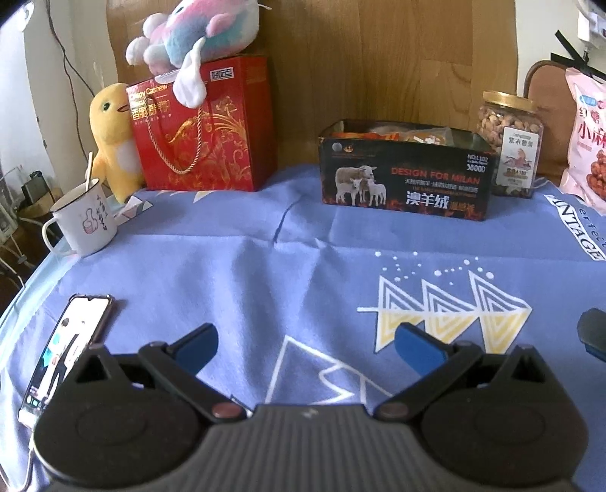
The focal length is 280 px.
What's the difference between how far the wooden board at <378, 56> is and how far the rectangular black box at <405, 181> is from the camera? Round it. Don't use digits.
five centimetres

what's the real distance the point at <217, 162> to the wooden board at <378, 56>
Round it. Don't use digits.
twenty-nine centimetres

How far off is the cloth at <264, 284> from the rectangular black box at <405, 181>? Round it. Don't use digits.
nineteen centimetres

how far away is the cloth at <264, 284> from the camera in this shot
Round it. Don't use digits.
twenty-three centimetres

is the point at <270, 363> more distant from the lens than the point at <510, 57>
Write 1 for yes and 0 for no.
0

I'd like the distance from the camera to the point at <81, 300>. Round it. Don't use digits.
twenty-two centimetres

